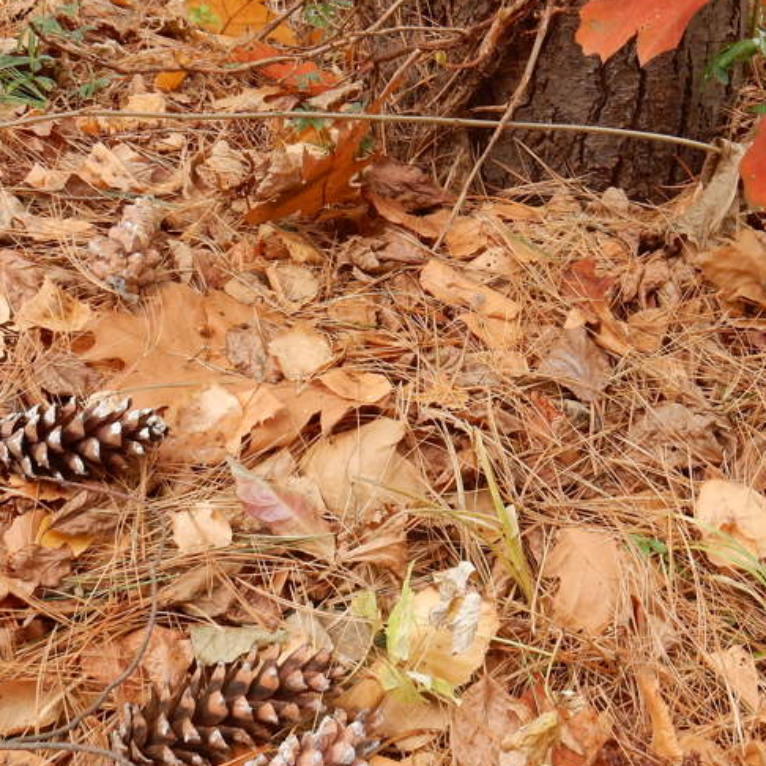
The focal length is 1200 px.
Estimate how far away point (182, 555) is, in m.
0.654
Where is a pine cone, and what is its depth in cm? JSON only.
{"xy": [224, 711], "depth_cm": 58.3}
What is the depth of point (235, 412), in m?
0.718
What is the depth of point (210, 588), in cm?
64.9
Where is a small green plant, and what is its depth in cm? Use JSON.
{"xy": [16, 32], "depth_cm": 105.8}
